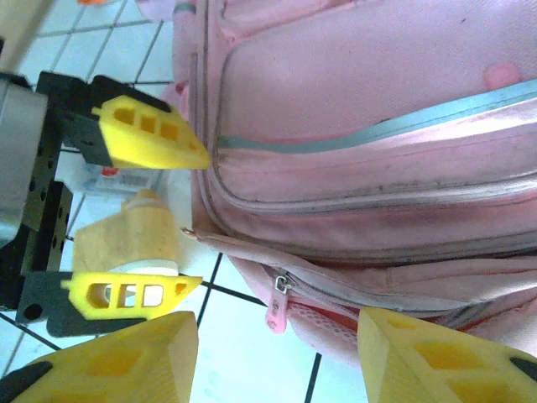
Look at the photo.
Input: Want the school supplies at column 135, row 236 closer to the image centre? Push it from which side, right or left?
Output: left
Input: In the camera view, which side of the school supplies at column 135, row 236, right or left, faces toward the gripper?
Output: right
